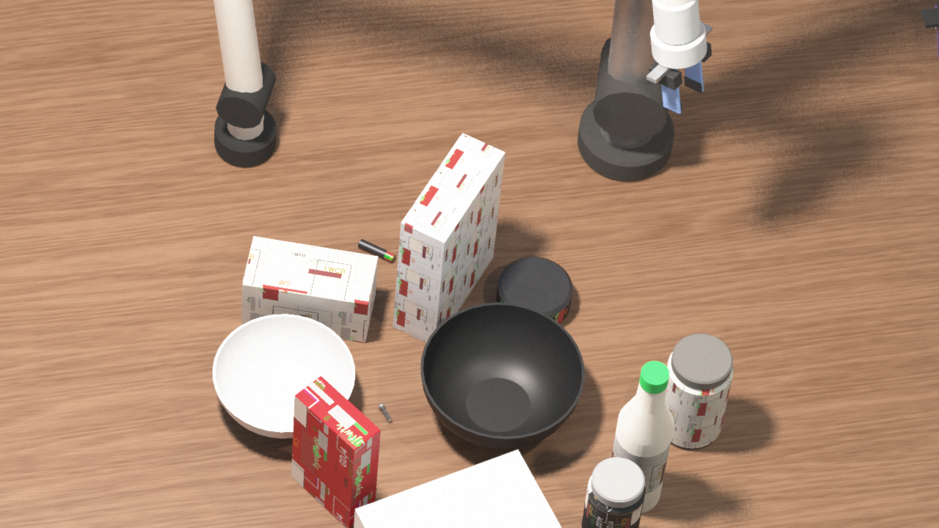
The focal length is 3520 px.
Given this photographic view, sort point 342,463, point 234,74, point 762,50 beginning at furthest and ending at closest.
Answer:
point 762,50 > point 234,74 > point 342,463

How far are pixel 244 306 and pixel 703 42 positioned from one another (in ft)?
1.962

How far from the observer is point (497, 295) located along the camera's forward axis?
3.983 meters

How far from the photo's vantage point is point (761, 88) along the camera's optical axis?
4.206 meters

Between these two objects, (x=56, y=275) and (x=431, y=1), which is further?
(x=431, y=1)

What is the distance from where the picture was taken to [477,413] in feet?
12.800

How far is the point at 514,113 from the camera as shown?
4160mm

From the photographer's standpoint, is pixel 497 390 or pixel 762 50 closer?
pixel 497 390

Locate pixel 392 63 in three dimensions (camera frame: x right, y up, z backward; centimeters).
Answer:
(-9.2, 23.9, -419.2)

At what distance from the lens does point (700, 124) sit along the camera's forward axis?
416.7cm

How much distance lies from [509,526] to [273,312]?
0.394m

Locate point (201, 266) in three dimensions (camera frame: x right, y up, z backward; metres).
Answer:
(-0.305, -0.003, -4.001)

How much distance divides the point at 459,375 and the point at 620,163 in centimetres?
34.5

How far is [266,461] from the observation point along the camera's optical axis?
3.852m

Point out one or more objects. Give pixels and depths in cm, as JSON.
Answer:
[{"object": "box", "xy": [334, 450], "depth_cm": 371.7}, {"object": "can", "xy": [536, 287], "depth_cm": 397.0}]

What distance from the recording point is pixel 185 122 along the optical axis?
4.121 m

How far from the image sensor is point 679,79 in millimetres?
3791

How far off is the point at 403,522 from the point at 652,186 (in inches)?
23.39
